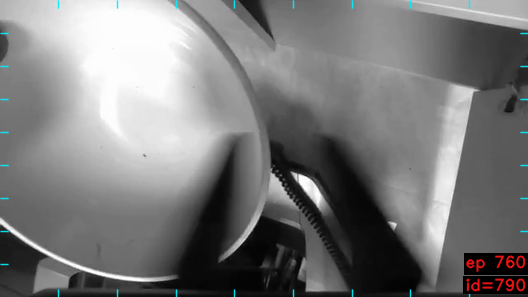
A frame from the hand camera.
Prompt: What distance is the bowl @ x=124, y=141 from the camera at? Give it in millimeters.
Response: 139

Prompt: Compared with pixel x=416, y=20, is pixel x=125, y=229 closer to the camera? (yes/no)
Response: Yes

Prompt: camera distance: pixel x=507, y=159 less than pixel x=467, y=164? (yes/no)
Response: Yes

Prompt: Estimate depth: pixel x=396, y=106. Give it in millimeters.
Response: 625

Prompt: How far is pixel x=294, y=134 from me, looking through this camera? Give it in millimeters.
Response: 702

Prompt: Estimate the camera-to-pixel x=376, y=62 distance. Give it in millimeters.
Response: 513

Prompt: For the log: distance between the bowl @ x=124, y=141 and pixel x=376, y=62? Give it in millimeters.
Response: 497

